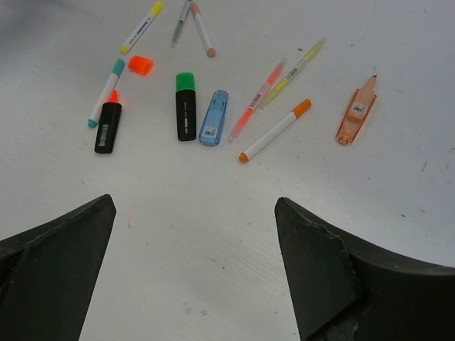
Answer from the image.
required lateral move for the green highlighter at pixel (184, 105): left
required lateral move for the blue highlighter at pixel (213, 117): right
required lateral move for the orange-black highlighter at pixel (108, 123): left
